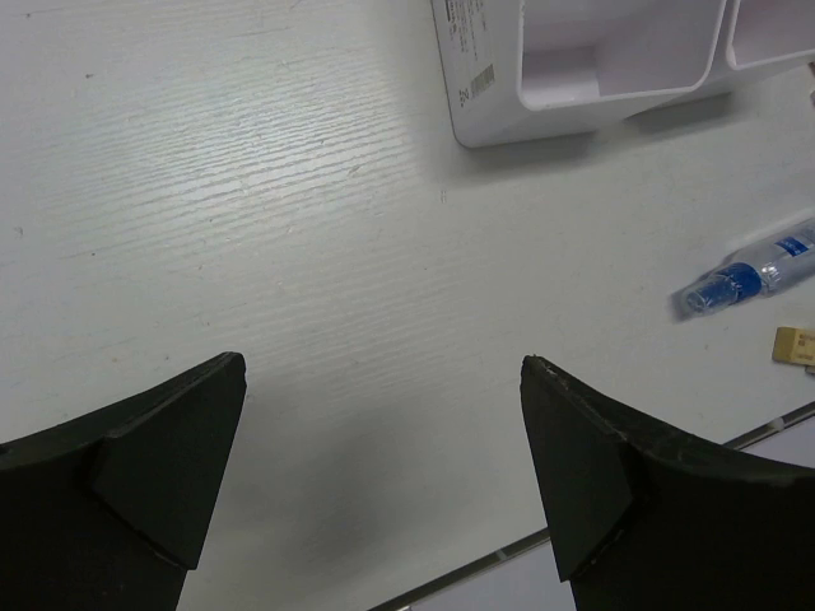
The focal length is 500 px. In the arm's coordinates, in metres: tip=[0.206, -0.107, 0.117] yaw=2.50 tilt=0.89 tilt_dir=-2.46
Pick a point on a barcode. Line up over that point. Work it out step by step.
Barcode: pixel (485, 79)
Going straight down, the gripper lands at: (326, 336)
Gap right in the image ≈ 0.061 m
Gap up in the image ≈ 0.114 m
Image right, in the arm's axes = (cos(yaw), sin(yaw)) = (cos(2.50), sin(2.50)) = (-0.801, 0.598)
Image up, in the arm's axes = (-sin(yaw), cos(yaw)) = (-0.598, -0.801)
Move = gap right × image right + gap up × image up = 0.061 × (-0.801, 0.598) + 0.114 × (-0.598, -0.801) = (-0.117, -0.055) m
Goal = tip + move = (0.206, -0.107) + (-0.117, -0.055) = (0.089, -0.162) m
Distance to move = √((-0.117)² + (-0.055)²) = 0.129 m
Lined up to begin with (within 0.02 m)? 0.129 ≥ 0.02, so no
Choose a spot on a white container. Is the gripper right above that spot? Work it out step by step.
White container: pixel (536, 69)
Going straight down, the gripper lands at: (326, 336)
Gap right in the image ≈ 0.113 m
Gap up in the image ≈ 0.144 m
Image right, in the arm's axes = (cos(yaw), sin(yaw)) = (cos(2.50), sin(2.50)) = (-0.801, 0.598)
Image up, in the arm's axes = (-sin(yaw), cos(yaw)) = (-0.598, -0.801)
Move = gap right × image right + gap up × image up = 0.113 × (-0.801, 0.598) + 0.144 × (-0.598, -0.801) = (-0.177, -0.048) m
Goal = tip + move = (0.206, -0.107) + (-0.177, -0.048) = (0.029, -0.155) m
Distance to move = √((-0.177)² + (-0.048)²) = 0.183 m
Lined up (within 0.02 m)? 0.183 ≥ 0.02, so no
